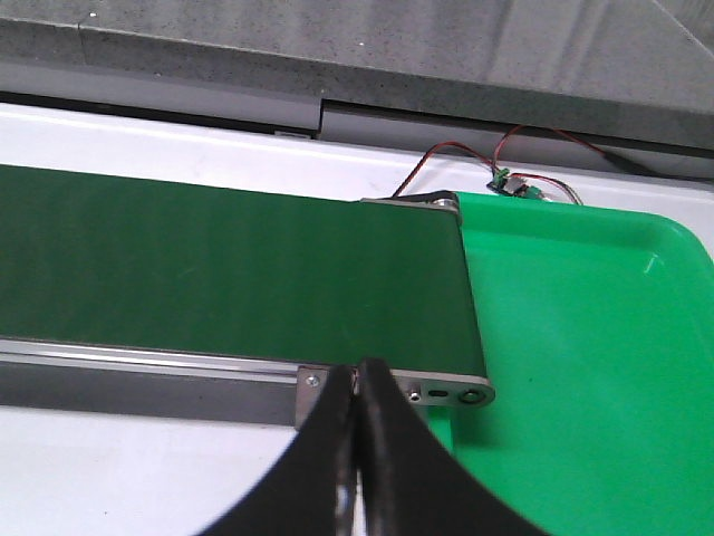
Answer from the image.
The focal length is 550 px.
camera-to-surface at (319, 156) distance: 0.563 metres.
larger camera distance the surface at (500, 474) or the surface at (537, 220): The surface at (537, 220).
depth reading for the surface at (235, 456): 0.334 metres.
